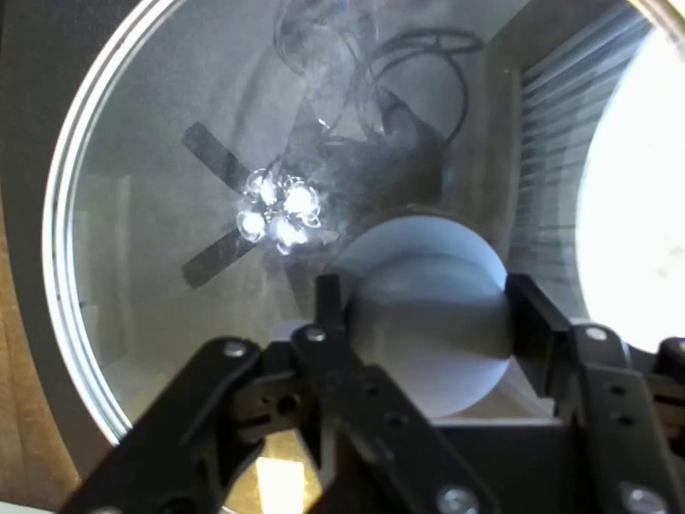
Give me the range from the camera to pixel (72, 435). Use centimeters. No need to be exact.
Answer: 40
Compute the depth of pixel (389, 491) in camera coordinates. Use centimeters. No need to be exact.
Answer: 8
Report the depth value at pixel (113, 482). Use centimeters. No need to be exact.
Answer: 8
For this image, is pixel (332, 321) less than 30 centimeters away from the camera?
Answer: Yes
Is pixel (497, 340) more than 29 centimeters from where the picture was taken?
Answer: No
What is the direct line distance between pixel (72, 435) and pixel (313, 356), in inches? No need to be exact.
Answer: 15
